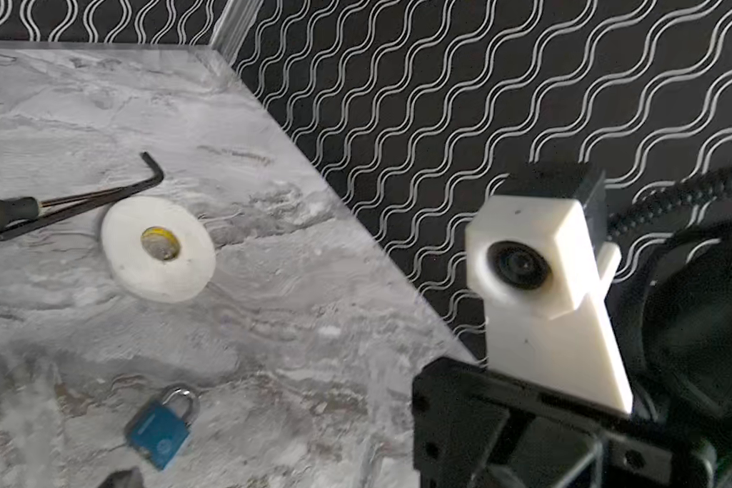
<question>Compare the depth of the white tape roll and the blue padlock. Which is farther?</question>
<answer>the white tape roll</answer>
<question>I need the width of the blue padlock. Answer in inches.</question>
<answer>around 1.7 inches</answer>
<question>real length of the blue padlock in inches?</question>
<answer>around 2.6 inches</answer>
